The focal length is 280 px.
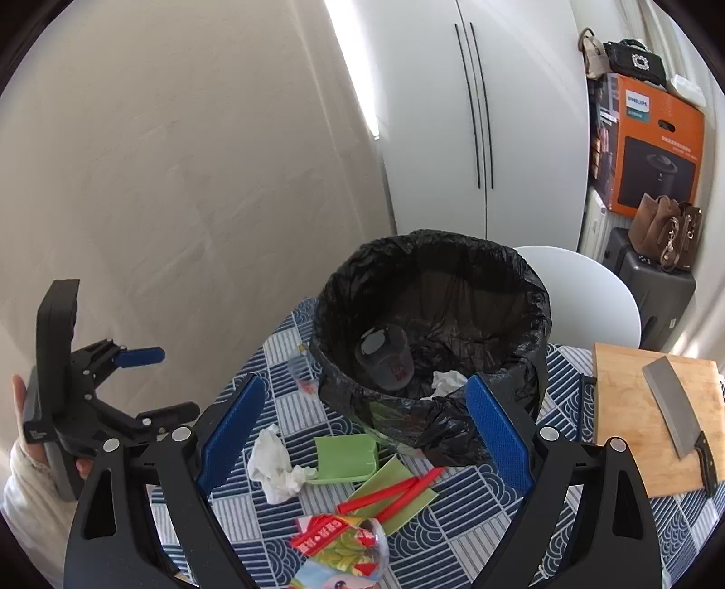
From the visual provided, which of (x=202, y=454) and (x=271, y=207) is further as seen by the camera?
(x=271, y=207)

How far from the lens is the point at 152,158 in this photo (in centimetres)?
40.0

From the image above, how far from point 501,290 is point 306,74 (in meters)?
0.931

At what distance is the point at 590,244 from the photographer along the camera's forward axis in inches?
36.03

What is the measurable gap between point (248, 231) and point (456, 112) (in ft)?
3.192

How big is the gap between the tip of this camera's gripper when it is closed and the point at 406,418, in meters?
0.091

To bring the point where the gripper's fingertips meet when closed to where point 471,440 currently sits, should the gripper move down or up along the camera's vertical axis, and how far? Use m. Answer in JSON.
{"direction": "down", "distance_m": 0.071}

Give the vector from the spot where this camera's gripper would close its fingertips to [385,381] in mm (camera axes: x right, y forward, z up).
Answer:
(30, 224, -68)

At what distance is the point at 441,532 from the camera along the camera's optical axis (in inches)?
9.00

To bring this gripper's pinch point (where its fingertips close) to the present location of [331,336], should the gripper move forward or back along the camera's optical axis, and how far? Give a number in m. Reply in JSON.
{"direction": "forward", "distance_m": 0.169}

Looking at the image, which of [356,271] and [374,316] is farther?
[374,316]

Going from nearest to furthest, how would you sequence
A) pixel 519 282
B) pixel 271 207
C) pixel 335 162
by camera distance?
1. pixel 519 282
2. pixel 271 207
3. pixel 335 162

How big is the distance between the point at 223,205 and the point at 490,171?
1.081 meters

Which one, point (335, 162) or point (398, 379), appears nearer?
point (398, 379)

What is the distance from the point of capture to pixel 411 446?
212 millimetres

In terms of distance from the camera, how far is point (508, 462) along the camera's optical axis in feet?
0.229

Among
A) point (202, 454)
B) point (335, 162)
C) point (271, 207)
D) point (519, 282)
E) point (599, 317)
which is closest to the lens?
point (202, 454)

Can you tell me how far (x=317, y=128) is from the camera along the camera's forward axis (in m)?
0.825

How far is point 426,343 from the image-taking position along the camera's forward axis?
415 millimetres

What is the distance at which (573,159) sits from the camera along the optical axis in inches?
31.85

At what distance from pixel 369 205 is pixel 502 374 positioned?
3.794 ft

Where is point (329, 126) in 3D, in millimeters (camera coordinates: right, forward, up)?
(-119, 877, 641)

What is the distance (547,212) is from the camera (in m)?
1.036

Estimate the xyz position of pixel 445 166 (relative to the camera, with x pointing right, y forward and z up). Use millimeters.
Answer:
(386, 1146, 621)

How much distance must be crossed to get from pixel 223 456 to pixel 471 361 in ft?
1.198

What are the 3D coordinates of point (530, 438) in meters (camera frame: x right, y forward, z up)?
(0.053, 0.068, -0.043)

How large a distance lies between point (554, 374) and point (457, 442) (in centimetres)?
26.4
